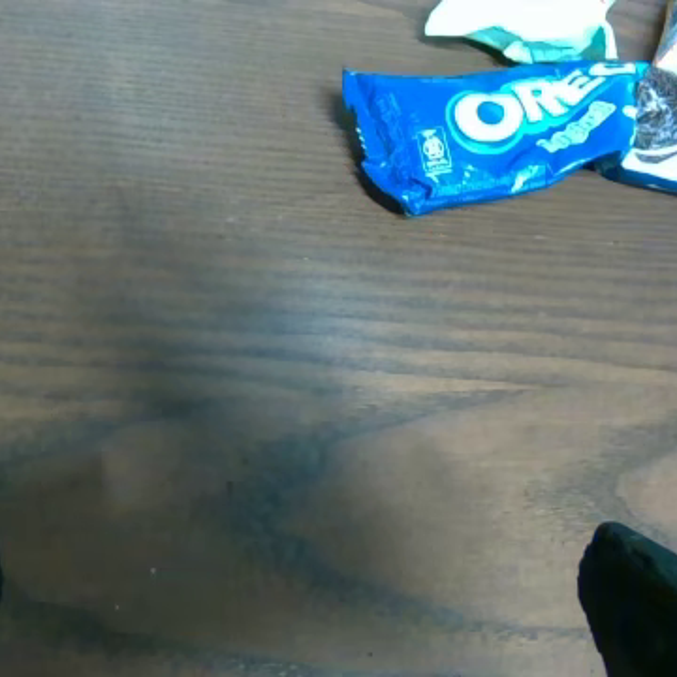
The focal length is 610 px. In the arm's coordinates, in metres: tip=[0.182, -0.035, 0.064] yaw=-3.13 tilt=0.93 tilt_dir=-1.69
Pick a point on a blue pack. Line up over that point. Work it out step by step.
Blue pack: at (476, 138)
Spot straight below the gripper: (232, 592)
Gap right in the picture: about 0.077 m
Gap up in the picture: about 0.149 m
Picture right, in the arm's axes = (cos(yaw), sin(yaw)) = (cos(-3.13), sin(-3.13)) = (-1.000, -0.012)
Picture up, in the arm's axes = (-sin(yaw), cos(yaw)) = (0.012, -1.000)
Move = gap right * picture right + gap up * picture up = 0.077 * (-1.000, -0.012) + 0.149 * (0.012, -1.000) = (-0.075, -0.150) m
New position = tip + move = (0.182, -0.035) + (-0.075, -0.150) = (0.107, -0.185) m
Length of the move = sqrt((-0.075)^2 + (-0.150)^2) = 0.168 m
Lined up to begin with (within 0.02 m)? 0.168 >= 0.02, so no
